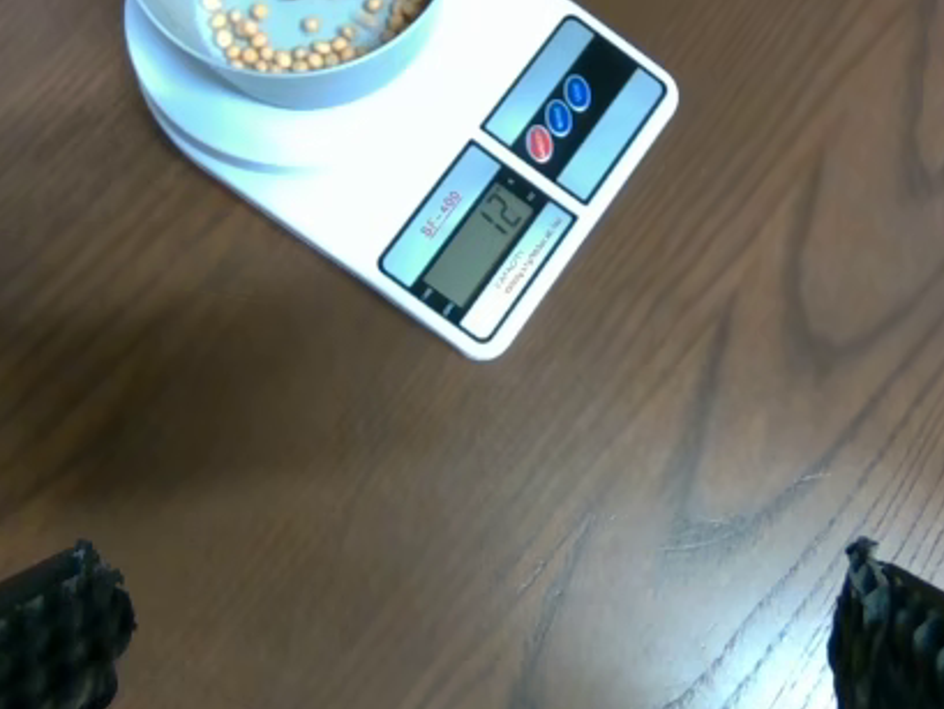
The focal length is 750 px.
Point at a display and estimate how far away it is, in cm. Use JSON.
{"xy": [488, 234], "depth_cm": 30.6}
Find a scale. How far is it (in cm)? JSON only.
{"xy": [446, 178], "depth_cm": 30.7}
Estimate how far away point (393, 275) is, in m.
0.30
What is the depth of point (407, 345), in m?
0.31
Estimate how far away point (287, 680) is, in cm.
28.6
